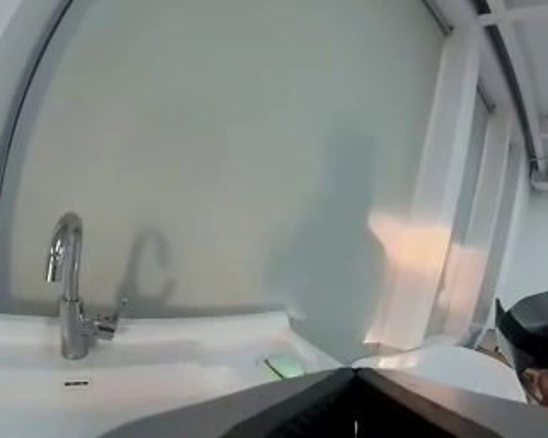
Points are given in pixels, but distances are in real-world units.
[request] How far is it from the point at 521,275 over to the point at 248,87? A rough figure will do.
[reply] 398 cm
[request] In the actual world, the point at 159,346 is how far from the point at 342,334? A rough figure will do.
[reply] 80 cm
[request] Quick sanity check: the point at 350,28 more than 160 cm out from the camera? Write 1 for yes and 0 for no.
[reply] 0
[request] Give the depth of the point at 248,87 relative to the camera. A rough figure will do.
[reply] 73 cm
[request] Could you estimate how far the point at 233,345 is from the camera? A rough figure will do.
[reply] 60 cm
[request] what is distance of the point at 159,346 to the camera
A rough figure will do.
[reply] 51 cm
[request] Which is farther away in this picture, the point at 342,334 or the point at 521,275?
[reply] the point at 521,275
